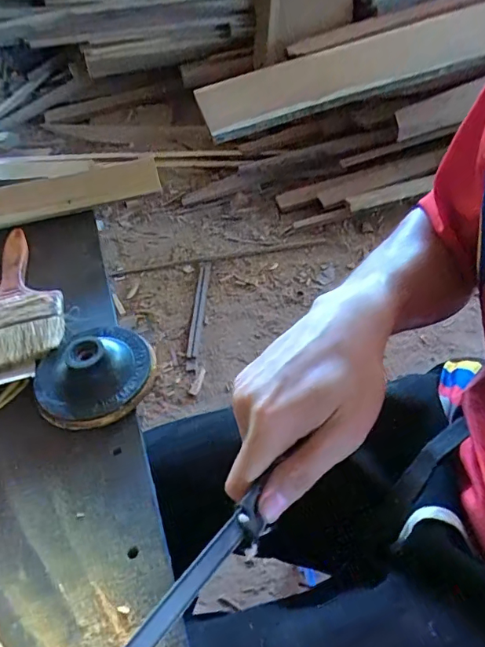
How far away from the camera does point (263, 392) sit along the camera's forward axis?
0.875ft

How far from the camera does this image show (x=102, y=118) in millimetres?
2265

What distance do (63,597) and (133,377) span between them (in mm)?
144

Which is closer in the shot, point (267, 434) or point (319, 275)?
point (267, 434)

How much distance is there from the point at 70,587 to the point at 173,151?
199.6cm

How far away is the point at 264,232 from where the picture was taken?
1653mm

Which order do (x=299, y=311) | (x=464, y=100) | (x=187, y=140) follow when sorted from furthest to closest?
(x=187, y=140), (x=464, y=100), (x=299, y=311)

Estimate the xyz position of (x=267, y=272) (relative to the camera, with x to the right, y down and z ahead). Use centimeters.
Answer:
(7.8, -16.3, 152.1)

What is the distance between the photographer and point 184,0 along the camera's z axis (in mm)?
1600

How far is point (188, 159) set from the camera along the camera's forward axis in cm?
195.7

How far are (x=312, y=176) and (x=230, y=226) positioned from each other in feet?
1.139

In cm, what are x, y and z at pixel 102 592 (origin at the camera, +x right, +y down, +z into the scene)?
(-7.9, 15.1, 27.0)

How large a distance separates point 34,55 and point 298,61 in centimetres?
120.2

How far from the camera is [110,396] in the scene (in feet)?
1.129

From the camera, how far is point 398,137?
1.589 metres

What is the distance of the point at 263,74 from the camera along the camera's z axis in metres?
1.586

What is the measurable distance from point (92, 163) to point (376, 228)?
1116 mm

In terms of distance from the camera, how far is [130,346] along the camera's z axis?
0.375 m

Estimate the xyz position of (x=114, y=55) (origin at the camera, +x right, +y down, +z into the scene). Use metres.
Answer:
(-0.492, -1.034, 1.852)

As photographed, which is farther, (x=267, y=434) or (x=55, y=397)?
(x=55, y=397)

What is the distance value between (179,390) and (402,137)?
1.108 m

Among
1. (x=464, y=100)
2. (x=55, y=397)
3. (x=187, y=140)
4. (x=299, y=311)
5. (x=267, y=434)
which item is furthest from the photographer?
(x=187, y=140)

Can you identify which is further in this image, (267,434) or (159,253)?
(159,253)
